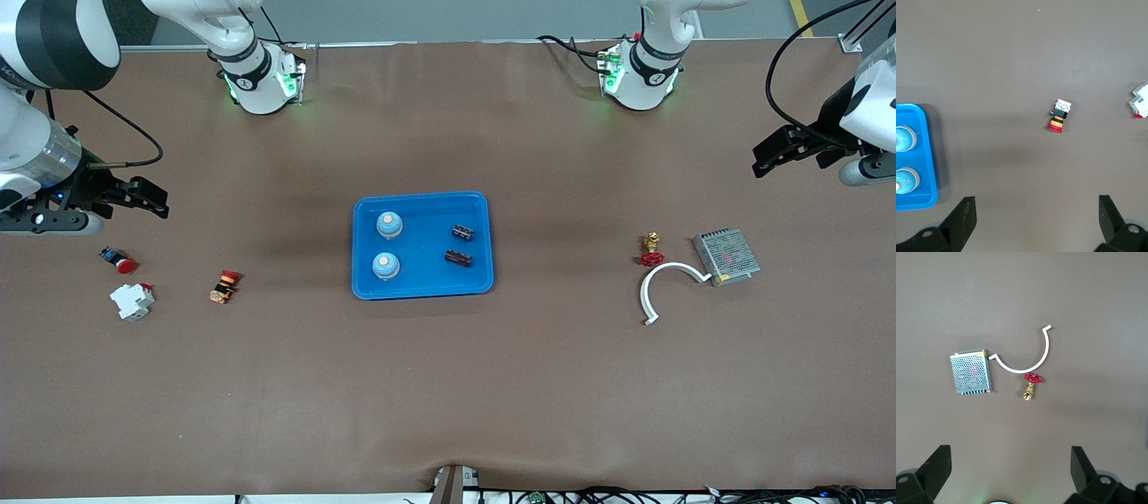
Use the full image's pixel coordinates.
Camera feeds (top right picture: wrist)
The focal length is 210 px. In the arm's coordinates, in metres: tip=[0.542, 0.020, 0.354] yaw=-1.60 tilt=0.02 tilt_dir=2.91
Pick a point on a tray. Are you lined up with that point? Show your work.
Tray: at (928, 155)
Spot straight below the gripper: (1046, 127)
Offset right in the picture ≈ -0.278 m
Offset up in the picture ≈ -0.057 m
Picture right, in the arm's axes = (cos(yaw), sin(yaw)) = (cos(-1.60), sin(-1.60)) = (-0.029, -1.000)
Picture up, in the arm's axes = (-sin(yaw), cos(yaw)) = (1.000, -0.029)
Move = offset right · picture right + offset up · picture up = -0.278 · (-0.029, -1.000) + (-0.057) · (1.000, -0.029) = (-0.049, 0.280) m
Target = tip + move = (0.542, 0.020) + (-0.049, 0.280) = (0.493, 0.300) m
Distance to move = √((-0.049)² + 0.280²) = 0.284 m
Lined up (within 0.02 m)? 0.284 ≥ 0.02, so no
